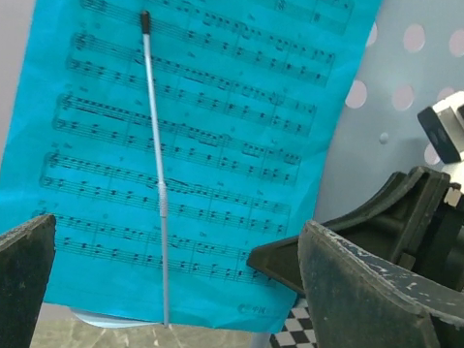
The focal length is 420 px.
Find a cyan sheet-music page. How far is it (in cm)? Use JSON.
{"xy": [262, 8], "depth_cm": 26.0}
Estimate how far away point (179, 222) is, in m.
0.27
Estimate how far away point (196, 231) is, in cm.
27.6
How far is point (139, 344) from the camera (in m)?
0.83
